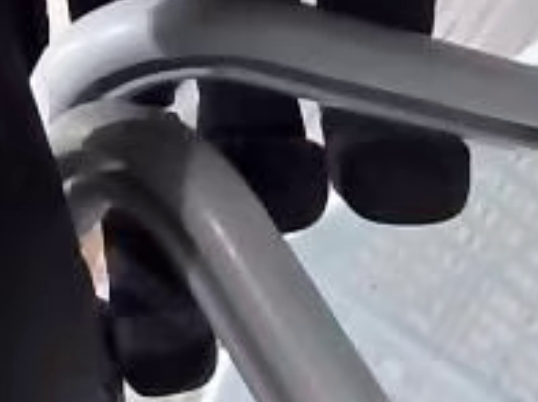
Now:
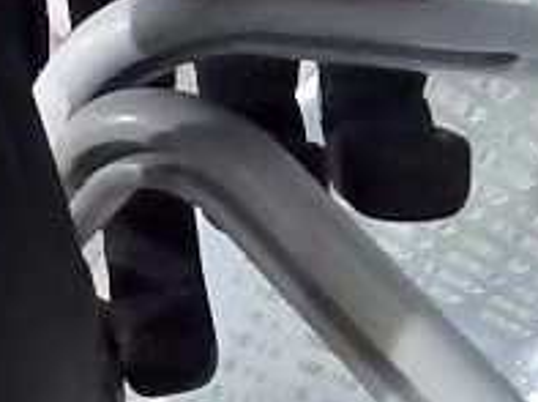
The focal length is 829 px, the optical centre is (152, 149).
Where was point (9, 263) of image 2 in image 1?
on the gripper
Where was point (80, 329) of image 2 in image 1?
on the gripper
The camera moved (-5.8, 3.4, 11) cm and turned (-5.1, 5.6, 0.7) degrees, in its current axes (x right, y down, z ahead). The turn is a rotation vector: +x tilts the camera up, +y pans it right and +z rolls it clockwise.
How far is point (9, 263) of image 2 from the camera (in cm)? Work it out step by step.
Same point in image 1: it moves with the camera, so can't triangulate
Depth ≈ 6.8 cm
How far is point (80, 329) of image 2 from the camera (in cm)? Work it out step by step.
Same point in image 1: it moves with the camera, so can't triangulate
Depth ≈ 8.1 cm
